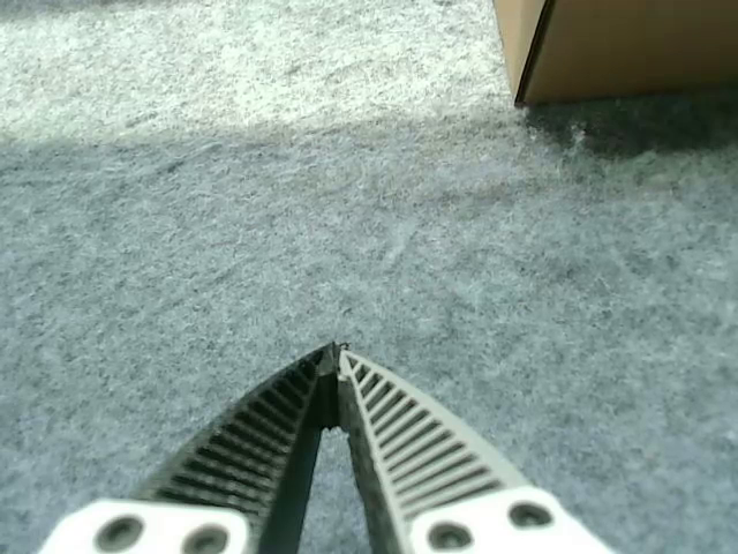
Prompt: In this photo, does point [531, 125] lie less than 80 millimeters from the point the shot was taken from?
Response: nope

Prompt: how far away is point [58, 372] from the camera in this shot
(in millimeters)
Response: 169 millimeters

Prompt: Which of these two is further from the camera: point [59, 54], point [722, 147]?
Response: point [59, 54]

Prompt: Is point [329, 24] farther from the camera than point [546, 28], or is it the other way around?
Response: point [329, 24]

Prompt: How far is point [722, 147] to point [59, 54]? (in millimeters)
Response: 257 millimeters

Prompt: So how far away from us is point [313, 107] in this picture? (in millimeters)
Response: 197 millimeters

